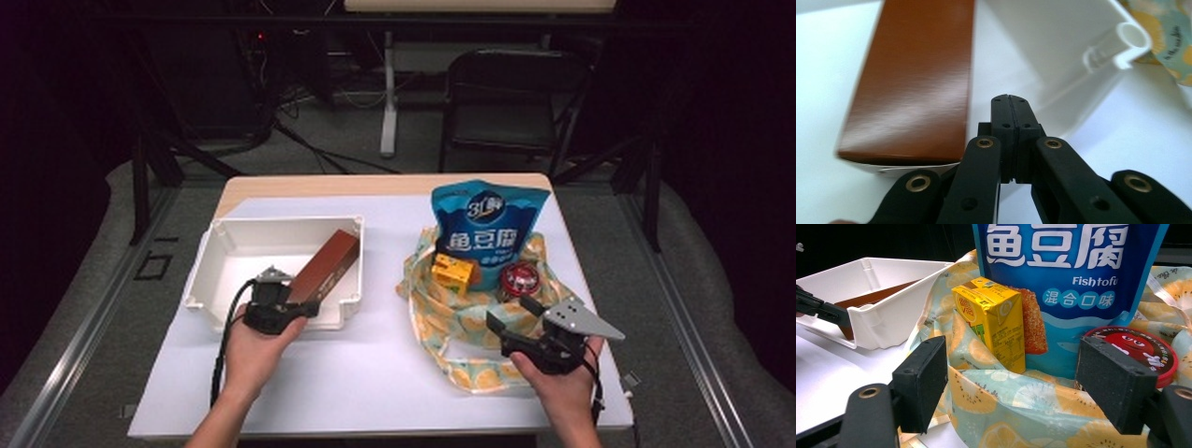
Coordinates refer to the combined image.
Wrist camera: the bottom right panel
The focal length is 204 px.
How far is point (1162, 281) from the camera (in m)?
0.164
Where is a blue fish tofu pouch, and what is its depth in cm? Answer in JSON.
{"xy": [1071, 280], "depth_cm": 17.2}
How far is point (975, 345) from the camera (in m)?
0.186
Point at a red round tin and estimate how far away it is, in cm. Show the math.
Pixel: (1134, 346)
Edge pixels: (1108, 327), (1173, 373)
Apparent span = √((1173 - 1108)² + (373 - 327)²) = 80 px
True span ≈ 5.9 cm
Depth = focal length · true span / apparent span = 204 · 5.9 / 80 = 15.0 cm
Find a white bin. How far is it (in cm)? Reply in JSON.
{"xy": [874, 317], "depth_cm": 26.8}
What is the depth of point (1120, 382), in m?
0.071
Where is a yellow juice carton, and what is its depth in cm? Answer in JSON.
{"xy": [992, 317], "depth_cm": 17.4}
